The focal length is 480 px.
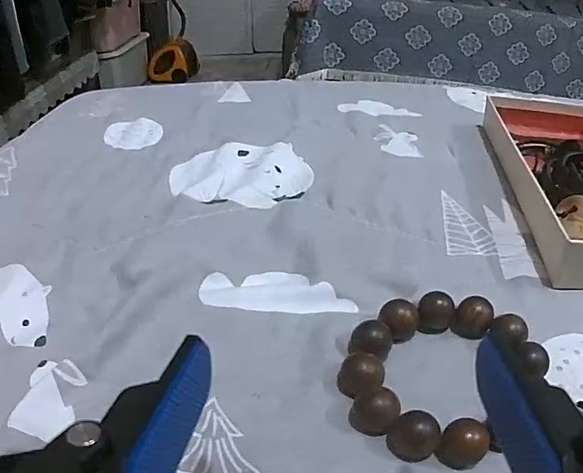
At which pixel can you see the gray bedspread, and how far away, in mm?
[185,261], 274 mm

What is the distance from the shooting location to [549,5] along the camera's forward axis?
235.7 cm

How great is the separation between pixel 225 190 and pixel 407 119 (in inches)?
8.30

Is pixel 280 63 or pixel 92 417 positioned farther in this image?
pixel 280 63

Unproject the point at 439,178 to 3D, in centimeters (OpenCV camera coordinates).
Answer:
(11.2, -4.4, 35.0)

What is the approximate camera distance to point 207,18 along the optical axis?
3.25 metres

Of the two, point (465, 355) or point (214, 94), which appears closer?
point (465, 355)

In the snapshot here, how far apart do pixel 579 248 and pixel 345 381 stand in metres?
0.14

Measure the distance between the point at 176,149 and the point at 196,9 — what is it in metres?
3.30

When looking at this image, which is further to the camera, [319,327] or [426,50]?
[426,50]

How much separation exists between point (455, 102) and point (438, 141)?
0.377 feet

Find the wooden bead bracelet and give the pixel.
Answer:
(434,377)

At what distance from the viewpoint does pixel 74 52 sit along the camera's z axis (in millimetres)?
2171

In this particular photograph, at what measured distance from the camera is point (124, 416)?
8.3 centimetres

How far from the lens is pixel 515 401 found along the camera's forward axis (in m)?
0.08

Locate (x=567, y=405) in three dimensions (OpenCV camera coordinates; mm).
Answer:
(52, 33, 77)

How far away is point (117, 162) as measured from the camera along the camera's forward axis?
14.87 inches

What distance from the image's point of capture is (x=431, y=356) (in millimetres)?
211

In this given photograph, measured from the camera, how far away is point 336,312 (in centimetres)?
23.9
